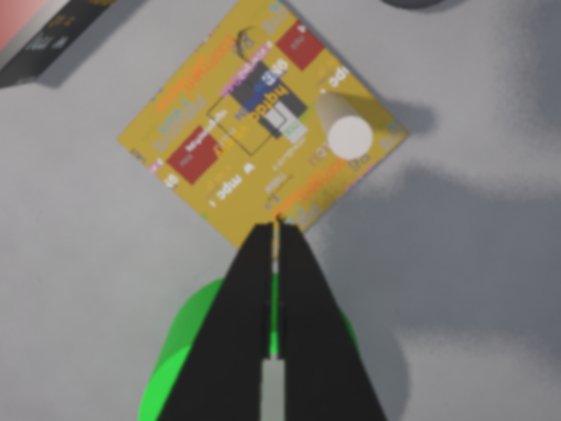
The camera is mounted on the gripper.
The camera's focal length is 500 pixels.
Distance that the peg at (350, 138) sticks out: 2.5 inches
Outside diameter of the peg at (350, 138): 0.5 inches
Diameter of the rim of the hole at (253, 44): 0.5 inches
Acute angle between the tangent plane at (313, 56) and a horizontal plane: 0 degrees
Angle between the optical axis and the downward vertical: 20 degrees
